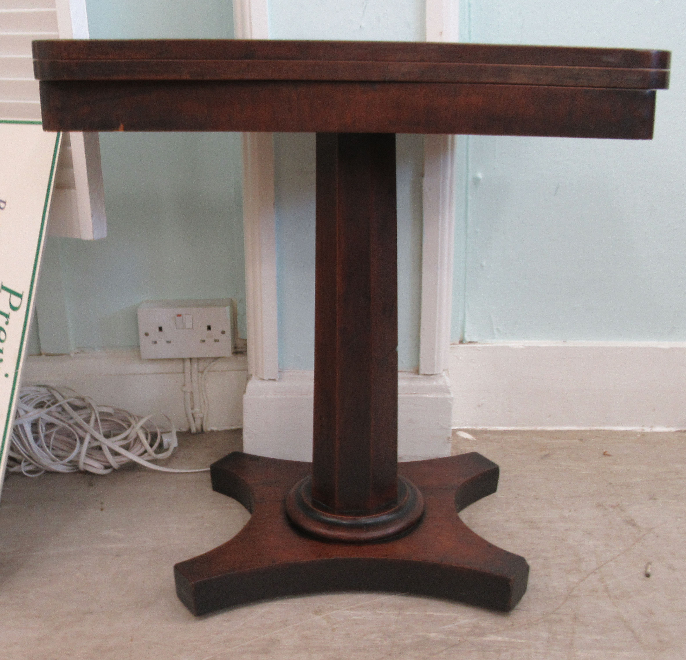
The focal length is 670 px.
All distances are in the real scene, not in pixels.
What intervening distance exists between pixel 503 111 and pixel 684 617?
0.64 m

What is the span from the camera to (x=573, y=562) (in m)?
0.92

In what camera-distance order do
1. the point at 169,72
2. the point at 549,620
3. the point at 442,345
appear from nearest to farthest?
the point at 169,72 → the point at 549,620 → the point at 442,345

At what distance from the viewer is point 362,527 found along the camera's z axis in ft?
2.93

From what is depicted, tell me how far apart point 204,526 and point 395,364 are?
1.30ft

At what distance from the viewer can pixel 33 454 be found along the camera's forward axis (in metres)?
1.15

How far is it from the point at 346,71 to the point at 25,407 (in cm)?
87

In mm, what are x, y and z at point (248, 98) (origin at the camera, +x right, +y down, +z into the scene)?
(-91, -222, 642)

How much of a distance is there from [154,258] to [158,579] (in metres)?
0.61

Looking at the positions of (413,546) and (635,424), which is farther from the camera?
(635,424)

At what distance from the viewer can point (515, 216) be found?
127cm

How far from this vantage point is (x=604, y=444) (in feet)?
4.19

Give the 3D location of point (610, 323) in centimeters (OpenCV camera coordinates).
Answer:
(53, -1, 132)

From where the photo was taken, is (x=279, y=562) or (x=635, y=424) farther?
(x=635, y=424)

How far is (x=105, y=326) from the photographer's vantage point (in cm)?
129

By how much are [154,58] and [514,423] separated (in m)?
0.99

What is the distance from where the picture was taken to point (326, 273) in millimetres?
849

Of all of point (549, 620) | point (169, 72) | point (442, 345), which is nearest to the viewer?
point (169, 72)

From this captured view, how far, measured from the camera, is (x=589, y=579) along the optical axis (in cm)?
88

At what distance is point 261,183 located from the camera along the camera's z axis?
1.10 metres

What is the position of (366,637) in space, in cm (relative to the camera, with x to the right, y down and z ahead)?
(3, 36, 79)

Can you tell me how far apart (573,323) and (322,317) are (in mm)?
659

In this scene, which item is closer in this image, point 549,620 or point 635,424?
point 549,620
